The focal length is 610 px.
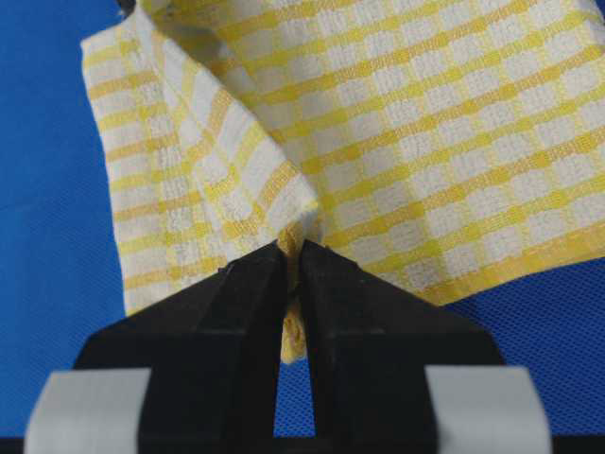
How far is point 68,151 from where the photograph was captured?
0.25 m

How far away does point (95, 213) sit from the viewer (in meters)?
0.23

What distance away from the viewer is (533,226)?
0.19 metres

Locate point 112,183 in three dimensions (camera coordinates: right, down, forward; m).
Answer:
(-0.068, -0.019, 0.224)

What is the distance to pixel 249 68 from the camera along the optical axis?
0.738ft

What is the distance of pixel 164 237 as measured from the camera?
0.694ft

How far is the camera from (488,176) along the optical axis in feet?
0.65

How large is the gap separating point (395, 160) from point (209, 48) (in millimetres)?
82

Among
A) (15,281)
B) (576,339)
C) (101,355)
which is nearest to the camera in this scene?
(101,355)

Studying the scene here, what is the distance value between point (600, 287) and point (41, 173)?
0.21m

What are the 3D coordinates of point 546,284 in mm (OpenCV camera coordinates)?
(76, 15, 188)

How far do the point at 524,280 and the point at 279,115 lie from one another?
100 mm

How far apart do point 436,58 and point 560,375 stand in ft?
0.37

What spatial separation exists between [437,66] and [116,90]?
119 millimetres

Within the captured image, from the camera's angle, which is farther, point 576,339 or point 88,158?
point 88,158

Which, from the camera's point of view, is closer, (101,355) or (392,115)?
(101,355)

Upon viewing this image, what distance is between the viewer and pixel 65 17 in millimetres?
266

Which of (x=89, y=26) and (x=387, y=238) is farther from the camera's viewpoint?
(x=89, y=26)

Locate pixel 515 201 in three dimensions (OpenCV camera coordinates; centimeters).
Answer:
(6.8, -1.1, 19.4)

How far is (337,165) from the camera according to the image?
0.21m

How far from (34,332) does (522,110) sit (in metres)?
0.19

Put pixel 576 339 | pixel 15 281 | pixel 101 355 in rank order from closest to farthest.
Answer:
pixel 101 355 → pixel 576 339 → pixel 15 281

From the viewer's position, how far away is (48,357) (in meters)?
0.22
